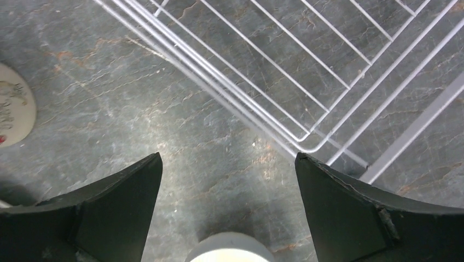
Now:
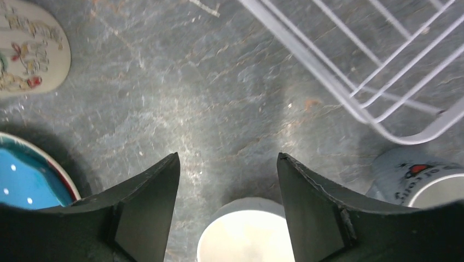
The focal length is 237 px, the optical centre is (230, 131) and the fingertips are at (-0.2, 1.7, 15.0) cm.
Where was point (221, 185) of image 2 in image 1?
[196, 221]
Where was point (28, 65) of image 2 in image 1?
out of view
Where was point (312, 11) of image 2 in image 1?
[266, 61]
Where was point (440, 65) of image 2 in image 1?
[374, 113]
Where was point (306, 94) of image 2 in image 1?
[266, 134]
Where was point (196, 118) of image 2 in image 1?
[167, 160]
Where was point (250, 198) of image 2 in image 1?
[225, 233]
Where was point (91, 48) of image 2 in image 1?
[57, 100]
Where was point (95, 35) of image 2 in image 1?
[61, 88]
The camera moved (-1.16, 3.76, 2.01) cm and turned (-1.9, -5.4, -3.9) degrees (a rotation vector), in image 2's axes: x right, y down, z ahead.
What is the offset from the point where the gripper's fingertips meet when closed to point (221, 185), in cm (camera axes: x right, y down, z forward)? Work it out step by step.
Match in image 1: (196, 221)
Lens distortion: small
Without the rotation = (196, 221) rotated by (1.9, 5.4, 3.9) degrees = (213, 210)
Parallax in y = 210 - 185 = 25 px
Pixels from centre = 210 - 131 = 79 px
Depth = (focal length * move down - pixels from centre * move ahead) / parallax = (237 * 3.76 - 79 * 2.01) / 25 = (891.12 - 158.79) / 25 = 732.33 / 25 = 29.3 cm
Right of the camera = (x - centre x) * depth / focal length = (221 - 230) * 29.3 / 237 = -1.1 cm
Down from the camera = (y - centre y) * depth / focal length = (185 - 131) * 29.3 / 237 = 6.7 cm
Offset = (right, down, depth) - fingertips = (-1.1, 6.7, 29.3) - (-0.2, 1.7, 15.0) = (-0.9, 5.0, 14.3) cm
Would closing now pinch that exact spot? no
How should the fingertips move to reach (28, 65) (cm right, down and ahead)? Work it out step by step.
Match in image 1: out of view, so can't triangulate
Estimated depth ≈ 22.6 cm
Right of the camera ≈ -19.5 cm
Down from the camera ≈ -6.4 cm
Offset = (right, down, depth) - fingertips = (-19.5, -6.4, 22.6) - (-0.2, 1.7, 15.0) = (-19.3, -8.1, 7.6) cm
Would closing now pinch that exact spot? no
